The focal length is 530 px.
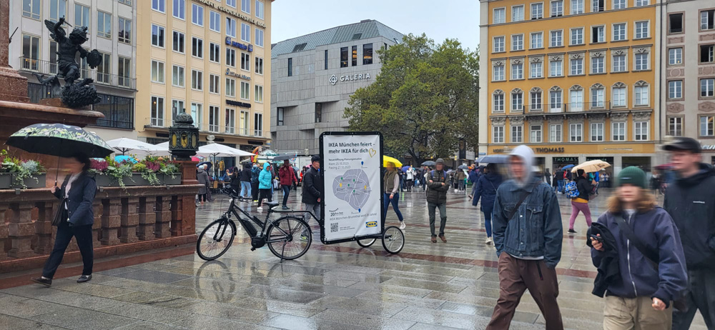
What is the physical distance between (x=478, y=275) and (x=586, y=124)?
45.4 meters

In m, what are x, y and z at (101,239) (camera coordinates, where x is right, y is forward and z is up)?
(-3.95, 8.24, -1.15)

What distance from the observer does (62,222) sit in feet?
21.0

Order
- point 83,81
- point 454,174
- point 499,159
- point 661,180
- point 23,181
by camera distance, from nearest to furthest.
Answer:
point 661,180
point 23,181
point 83,81
point 499,159
point 454,174

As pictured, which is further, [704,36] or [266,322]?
[704,36]

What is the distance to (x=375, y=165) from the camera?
898 cm

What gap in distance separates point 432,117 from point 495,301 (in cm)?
4463

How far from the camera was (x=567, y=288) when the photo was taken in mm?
6602

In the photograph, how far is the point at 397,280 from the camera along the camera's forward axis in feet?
22.9

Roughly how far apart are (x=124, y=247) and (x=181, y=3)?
39.1 meters

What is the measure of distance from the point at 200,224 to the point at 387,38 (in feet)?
188

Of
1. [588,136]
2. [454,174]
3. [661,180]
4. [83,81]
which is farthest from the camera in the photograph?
[588,136]

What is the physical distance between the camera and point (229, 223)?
830 cm

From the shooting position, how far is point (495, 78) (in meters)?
51.2

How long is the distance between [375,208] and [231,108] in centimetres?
4171

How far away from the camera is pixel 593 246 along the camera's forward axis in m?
3.43

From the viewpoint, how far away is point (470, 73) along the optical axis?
54.8 meters

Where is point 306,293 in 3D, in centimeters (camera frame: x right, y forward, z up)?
(-59, 617, -149)

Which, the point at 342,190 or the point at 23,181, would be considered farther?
the point at 342,190

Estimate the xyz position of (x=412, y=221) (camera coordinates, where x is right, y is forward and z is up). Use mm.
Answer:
(1567, 15289, -1608)

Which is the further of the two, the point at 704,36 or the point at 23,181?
the point at 704,36

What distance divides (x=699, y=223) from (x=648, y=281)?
0.83 meters

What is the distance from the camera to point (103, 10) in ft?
121
